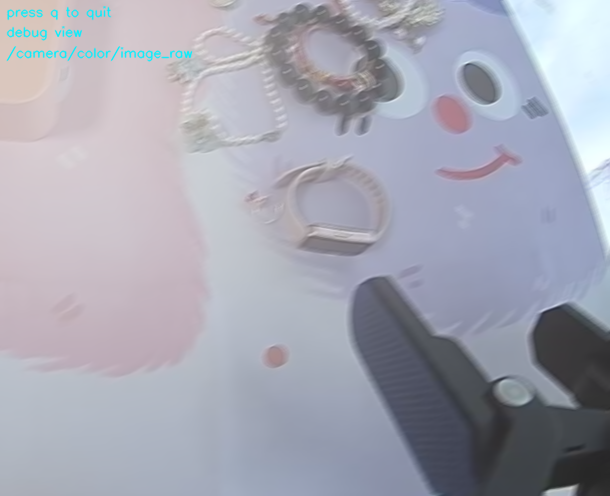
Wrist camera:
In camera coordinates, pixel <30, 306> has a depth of 26 cm.
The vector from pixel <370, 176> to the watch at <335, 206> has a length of 3 cm.
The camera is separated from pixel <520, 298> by 37 cm.
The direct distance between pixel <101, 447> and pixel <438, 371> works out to 22 cm.
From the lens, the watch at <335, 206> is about 34 cm away.
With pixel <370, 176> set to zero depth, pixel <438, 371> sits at -25 cm.
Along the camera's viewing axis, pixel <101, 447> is 25 cm out.
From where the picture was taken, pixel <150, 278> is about 29 cm away.
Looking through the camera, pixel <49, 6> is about 31 cm away.
